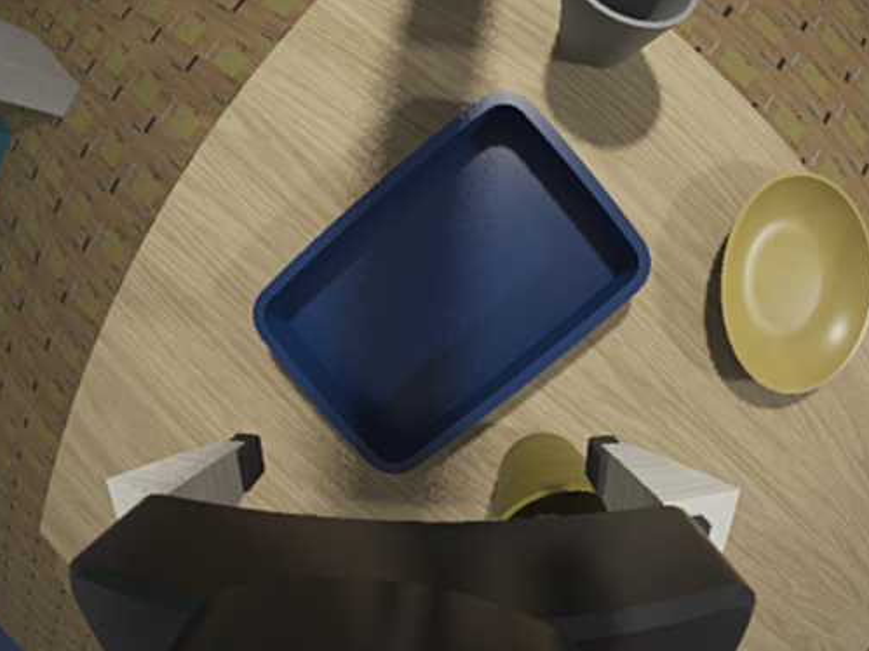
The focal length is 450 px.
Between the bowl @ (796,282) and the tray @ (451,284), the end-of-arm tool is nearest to the tray.
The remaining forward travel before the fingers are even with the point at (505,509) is six centimetres.
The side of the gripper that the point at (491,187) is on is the right.
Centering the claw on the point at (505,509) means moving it three centimetres right and six centimetres down.
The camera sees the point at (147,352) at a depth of twenty-nine centimetres.
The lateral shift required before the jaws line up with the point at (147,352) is twenty-two centimetres left.
